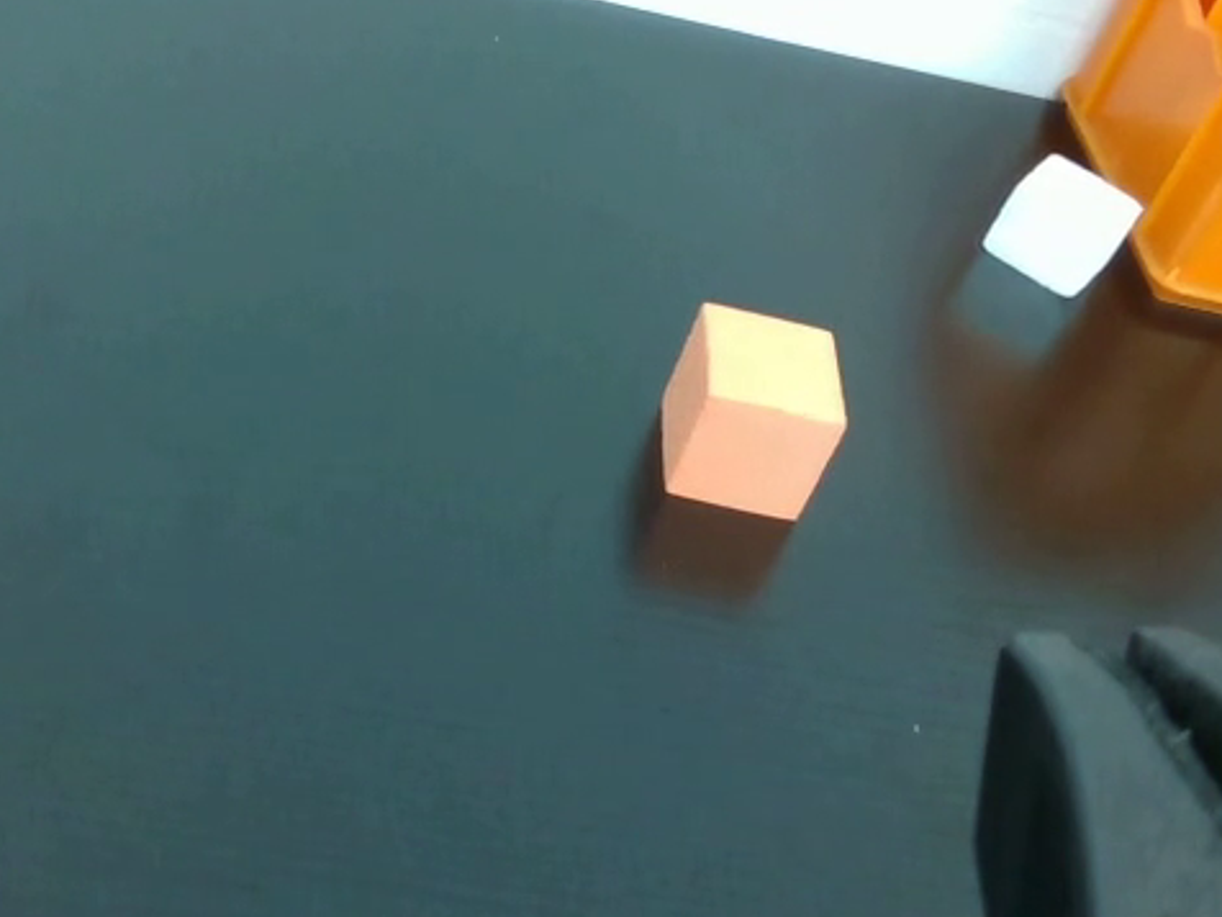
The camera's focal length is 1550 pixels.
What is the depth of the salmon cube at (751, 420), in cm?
42.3
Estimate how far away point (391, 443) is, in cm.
40.7
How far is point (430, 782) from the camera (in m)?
0.330
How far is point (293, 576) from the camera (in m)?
0.364
